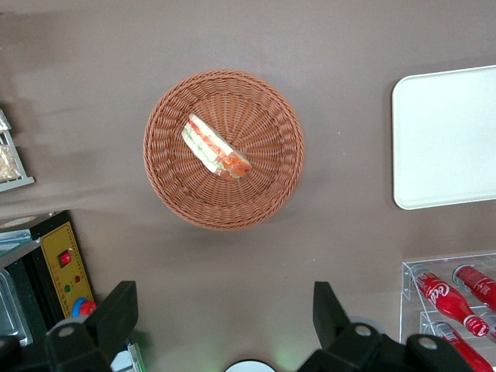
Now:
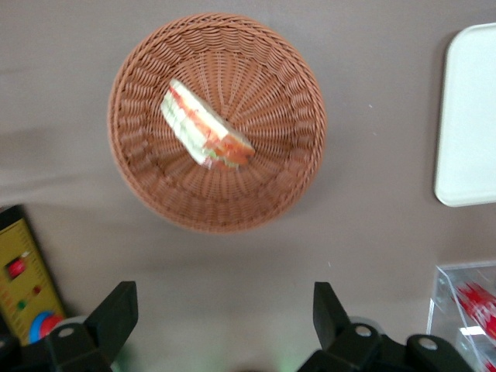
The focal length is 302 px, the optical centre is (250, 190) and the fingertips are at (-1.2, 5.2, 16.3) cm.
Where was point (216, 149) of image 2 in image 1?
[224, 163]
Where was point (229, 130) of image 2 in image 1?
[233, 150]
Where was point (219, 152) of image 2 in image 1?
[226, 165]
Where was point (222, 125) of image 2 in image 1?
[228, 146]
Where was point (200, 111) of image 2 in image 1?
[212, 136]
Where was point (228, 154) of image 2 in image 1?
[232, 167]
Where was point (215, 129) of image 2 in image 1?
[223, 148]
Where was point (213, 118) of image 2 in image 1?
[221, 141]
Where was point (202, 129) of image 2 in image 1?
[214, 149]
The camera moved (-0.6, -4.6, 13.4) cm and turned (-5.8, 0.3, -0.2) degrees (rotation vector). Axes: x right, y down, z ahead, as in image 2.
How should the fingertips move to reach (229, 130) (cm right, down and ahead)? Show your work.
Match in image 1: (233, 150)
Lens distortion: small
Without the rotation = (233, 150) rotated by (5.8, -0.3, 0.2) degrees = (231, 118)
Disparity in y = 118 - 130 = -12 px
Pixels from centre = 118 - 190 = -72 px
Depth = (focal length * move down - pixels from centre * move ahead) / disparity = (302 * (-4.6) - (-72) * 13.4) / (-12) = (-1389.2 - (-964.8)) / (-12) = -424.4 / (-12) = 35.4 cm
Right of the camera = (x - centre x) * depth / focal length = (229 - 250) * 35.4 / 302 = -2.5 cm
Down from the camera = (y - centre y) * depth / focal length = (130 - 190) * 35.4 / 302 = -7.0 cm
From the fingertips = (right, down, depth) - fingertips = (-2.5, -7.0, 35.4) - (-1.2, 5.2, 16.3) = (-1.3, -12.2, 19.1) cm
If I closed now, would that point be between the fingertips? no
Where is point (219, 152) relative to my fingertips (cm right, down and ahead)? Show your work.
Match in image 1: (226, 165)
Lens distortion: small
Without the rotation = (226, 165) rotated by (5.8, -0.3, 0.2) degrees = (224, 134)
Disparity in y = 134 - 152 = -18 px
Pixels from centre = 134 - 190 = -56 px
Depth = (focal length * move down - pixels from centre * move ahead) / disparity = (302 * (-4.6) - (-56) * 13.4) / (-18) = (-1389.2 - (-750.4)) / (-18) = -638.8 / (-18) = 35.5 cm
Right of the camera = (x - centre x) * depth / focal length = (219 - 250) * 35.5 / 302 = -3.6 cm
Down from the camera = (y - centre y) * depth / focal length = (152 - 190) * 35.5 / 302 = -4.5 cm
From the fingertips = (right, down, depth) - fingertips = (-3.6, -4.5, 35.5) - (-1.2, 5.2, 16.3) = (-2.4, -9.7, 19.2) cm
If I closed now, would that point be between the fingertips? no
